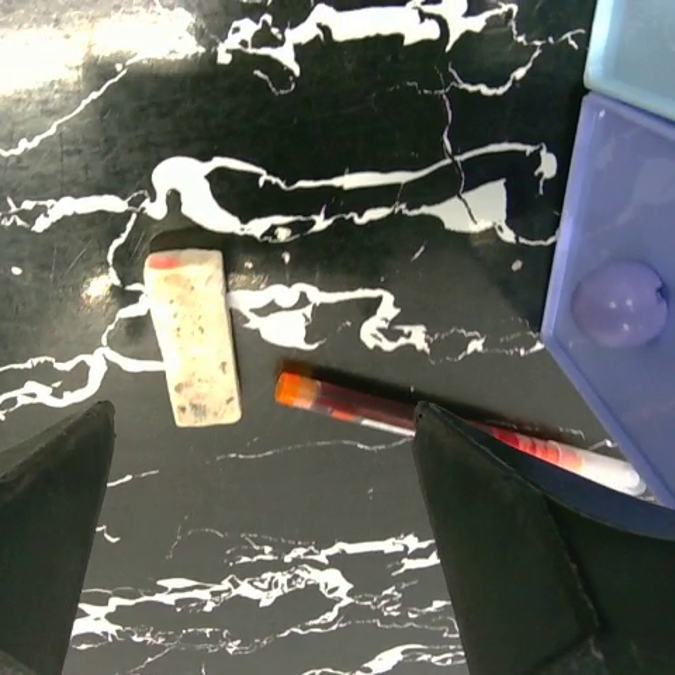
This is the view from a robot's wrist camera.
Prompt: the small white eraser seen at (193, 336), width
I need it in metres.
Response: Approximately 0.020 metres.

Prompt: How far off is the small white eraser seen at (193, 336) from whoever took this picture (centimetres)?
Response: Roughly 15.3 centimetres.

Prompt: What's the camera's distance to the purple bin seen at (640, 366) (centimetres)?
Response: That's 12.3 centimetres.

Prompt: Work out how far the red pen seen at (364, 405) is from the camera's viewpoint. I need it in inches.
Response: Somewhere near 7.0 inches.

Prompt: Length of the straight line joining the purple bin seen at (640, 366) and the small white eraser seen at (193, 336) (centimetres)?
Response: The distance is about 10.9 centimetres.

